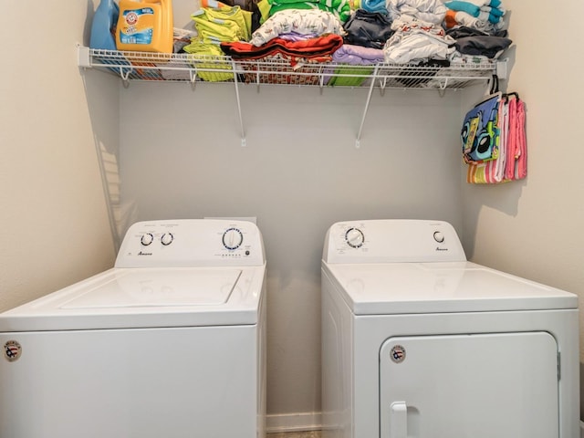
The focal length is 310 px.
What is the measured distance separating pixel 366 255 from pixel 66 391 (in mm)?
1190

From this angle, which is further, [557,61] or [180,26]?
[180,26]

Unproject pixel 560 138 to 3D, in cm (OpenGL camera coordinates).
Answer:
(103, 31, -119)

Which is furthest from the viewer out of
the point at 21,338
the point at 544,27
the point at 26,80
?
the point at 544,27

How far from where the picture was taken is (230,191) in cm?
175

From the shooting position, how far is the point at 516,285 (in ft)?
3.55

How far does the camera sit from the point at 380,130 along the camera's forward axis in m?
1.81

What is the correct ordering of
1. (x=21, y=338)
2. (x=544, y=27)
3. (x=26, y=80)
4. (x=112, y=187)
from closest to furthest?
(x=21, y=338)
(x=26, y=80)
(x=544, y=27)
(x=112, y=187)

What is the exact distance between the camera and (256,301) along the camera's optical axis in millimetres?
880

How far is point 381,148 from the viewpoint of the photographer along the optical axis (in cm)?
181

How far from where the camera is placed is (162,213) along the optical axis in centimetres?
173

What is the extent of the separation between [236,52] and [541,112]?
1291mm

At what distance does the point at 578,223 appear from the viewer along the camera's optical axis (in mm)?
1128

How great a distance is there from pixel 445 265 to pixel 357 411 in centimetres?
81

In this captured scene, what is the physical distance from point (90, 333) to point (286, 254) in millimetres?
1112

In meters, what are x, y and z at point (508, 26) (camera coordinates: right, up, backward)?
(1.02, 0.91, -1.47)

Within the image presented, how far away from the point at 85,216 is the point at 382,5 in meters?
1.67

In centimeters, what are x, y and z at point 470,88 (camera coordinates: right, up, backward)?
(101, 74, -176)

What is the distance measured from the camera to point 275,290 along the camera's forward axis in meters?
1.78

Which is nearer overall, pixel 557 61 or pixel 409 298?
pixel 409 298

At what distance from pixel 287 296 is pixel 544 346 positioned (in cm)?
116

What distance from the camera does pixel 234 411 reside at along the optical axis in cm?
80

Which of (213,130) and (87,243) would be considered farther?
(213,130)
